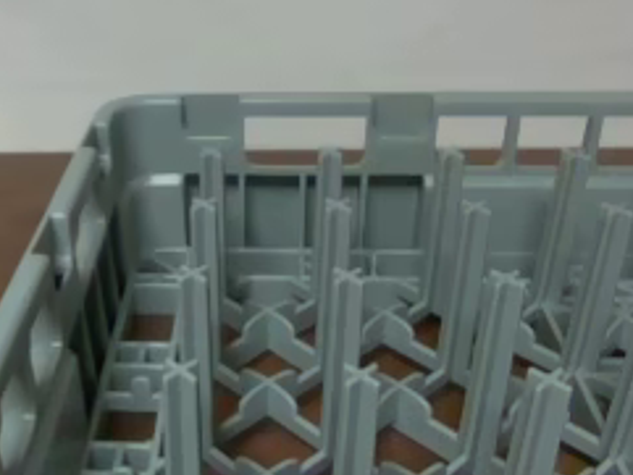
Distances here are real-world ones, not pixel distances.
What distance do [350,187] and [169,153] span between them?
0.09m

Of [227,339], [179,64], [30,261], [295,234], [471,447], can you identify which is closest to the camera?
[30,261]

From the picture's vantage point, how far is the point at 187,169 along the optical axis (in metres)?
0.43

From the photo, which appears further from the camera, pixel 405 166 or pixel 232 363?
pixel 405 166

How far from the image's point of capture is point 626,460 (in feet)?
1.08

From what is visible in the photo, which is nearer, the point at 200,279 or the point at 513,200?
the point at 200,279

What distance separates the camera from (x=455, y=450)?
0.34m

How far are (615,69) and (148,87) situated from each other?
12.10 inches

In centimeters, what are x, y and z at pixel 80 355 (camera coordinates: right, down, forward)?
(-9.3, 4.6, 32.5)

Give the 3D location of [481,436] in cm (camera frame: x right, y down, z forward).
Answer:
(6.0, 7.5, 32.7)

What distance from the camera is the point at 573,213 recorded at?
416 millimetres

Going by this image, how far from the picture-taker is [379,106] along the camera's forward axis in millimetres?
405

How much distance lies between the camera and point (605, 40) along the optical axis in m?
0.58

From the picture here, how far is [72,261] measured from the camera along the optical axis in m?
0.32

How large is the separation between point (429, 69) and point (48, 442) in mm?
396

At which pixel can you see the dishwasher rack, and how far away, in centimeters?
(145, 145), 42.4 centimeters

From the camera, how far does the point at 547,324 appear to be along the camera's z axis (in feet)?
1.35

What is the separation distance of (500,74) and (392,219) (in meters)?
0.20
